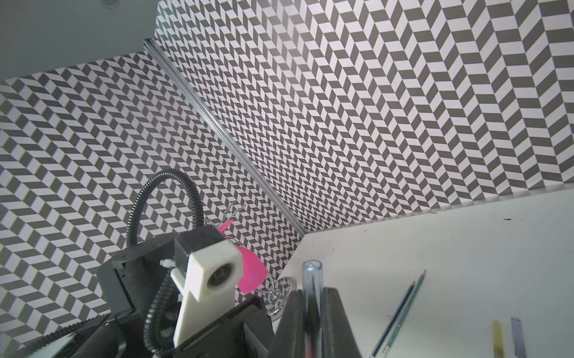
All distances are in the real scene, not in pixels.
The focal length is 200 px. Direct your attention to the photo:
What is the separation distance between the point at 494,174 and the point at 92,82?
1078 millimetres

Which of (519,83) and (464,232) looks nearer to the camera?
(519,83)

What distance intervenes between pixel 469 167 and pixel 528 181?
0.100 metres

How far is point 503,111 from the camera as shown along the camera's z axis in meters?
0.368

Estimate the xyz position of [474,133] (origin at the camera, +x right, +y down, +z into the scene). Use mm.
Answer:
(351, -105, 408)

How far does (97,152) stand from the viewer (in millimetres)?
566

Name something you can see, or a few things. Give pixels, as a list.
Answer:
- clear protective cover (312, 276)

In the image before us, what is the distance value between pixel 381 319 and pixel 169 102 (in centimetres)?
88.0

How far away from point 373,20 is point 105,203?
30.82 inches

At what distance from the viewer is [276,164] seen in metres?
0.764

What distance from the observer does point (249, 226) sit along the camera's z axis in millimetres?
794

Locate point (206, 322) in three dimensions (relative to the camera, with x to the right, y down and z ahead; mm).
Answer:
(-76, 99, 158)

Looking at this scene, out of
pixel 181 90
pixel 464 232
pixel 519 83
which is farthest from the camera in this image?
pixel 181 90

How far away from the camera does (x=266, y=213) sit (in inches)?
33.30

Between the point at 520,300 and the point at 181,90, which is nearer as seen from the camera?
the point at 520,300

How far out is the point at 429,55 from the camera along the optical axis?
0.375 m

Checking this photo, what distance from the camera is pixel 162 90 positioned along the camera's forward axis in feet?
2.294

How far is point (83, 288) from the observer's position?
1.633 feet
